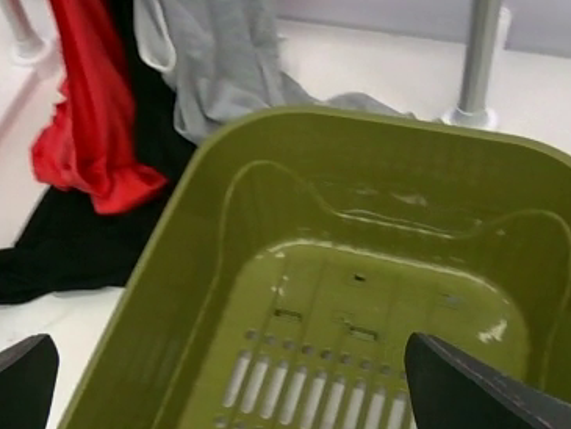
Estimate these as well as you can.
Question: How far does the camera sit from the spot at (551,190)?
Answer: The depth is 0.423 m.

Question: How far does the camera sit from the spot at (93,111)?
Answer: The depth is 0.513 m.

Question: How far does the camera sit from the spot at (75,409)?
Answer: The depth is 0.318 m.

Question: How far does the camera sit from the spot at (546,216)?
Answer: The depth is 0.433 m.

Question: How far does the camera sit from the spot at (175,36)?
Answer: The depth is 0.499 m.

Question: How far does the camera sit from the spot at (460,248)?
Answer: The depth is 0.503 m.

